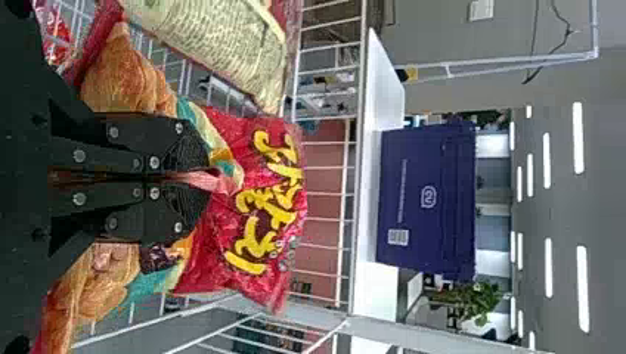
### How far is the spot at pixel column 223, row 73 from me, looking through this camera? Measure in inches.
10.1 in.

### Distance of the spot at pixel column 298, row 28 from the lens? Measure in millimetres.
359 mm.

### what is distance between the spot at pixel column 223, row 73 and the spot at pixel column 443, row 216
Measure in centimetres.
95.9 cm.

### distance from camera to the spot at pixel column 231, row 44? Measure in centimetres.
23.9 cm.

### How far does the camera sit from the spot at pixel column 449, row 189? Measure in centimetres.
105.9 cm.

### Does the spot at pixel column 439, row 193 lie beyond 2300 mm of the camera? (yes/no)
No.

